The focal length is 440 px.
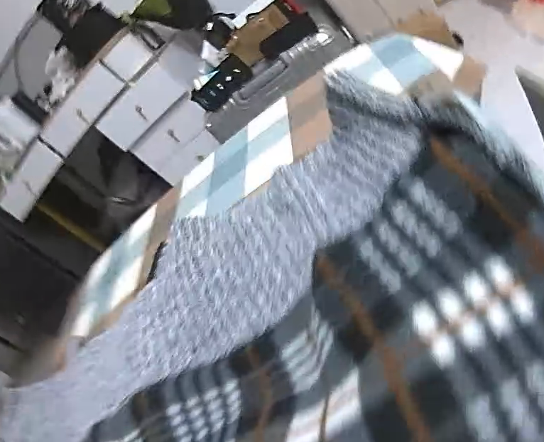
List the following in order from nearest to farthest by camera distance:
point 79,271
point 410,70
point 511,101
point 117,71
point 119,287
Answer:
point 410,70 < point 119,287 < point 511,101 < point 117,71 < point 79,271

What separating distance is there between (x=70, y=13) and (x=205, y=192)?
120.4 centimetres

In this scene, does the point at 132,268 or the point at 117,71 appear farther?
the point at 117,71

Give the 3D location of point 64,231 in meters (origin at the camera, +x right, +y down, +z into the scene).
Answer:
(-0.952, 0.000, 1.870)

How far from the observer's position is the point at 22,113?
4.816 ft

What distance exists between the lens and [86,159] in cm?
185.5

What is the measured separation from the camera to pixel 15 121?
1.467 meters

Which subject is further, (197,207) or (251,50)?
(251,50)

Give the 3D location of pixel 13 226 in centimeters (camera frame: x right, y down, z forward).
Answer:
(-116.3, -4.6, 174.3)

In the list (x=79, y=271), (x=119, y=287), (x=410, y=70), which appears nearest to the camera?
(x=410, y=70)

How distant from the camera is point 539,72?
18.9cm

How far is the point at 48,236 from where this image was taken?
6.018ft

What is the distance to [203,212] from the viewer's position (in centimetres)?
48.5

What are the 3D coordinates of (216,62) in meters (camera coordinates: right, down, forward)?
(-0.174, -0.476, 1.247)

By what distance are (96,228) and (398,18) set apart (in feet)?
4.963

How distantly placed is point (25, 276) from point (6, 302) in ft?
0.937

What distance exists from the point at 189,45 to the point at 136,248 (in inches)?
46.37

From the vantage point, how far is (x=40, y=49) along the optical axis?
1.697 metres

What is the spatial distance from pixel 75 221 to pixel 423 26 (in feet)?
5.183

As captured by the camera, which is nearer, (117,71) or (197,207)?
(197,207)

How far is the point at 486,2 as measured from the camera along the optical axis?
4.452 feet

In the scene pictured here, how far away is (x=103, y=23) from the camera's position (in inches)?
53.25

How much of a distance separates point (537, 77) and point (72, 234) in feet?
6.538
